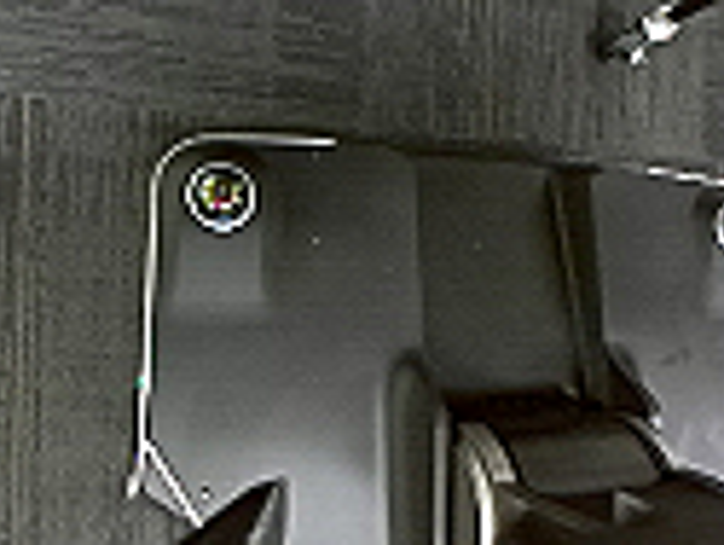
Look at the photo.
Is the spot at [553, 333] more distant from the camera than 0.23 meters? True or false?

true

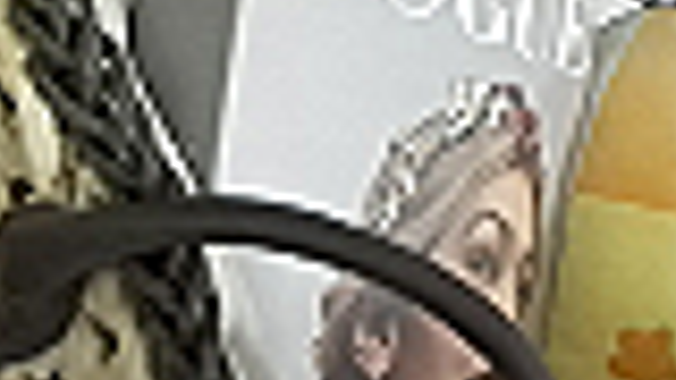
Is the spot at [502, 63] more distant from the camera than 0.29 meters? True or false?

false

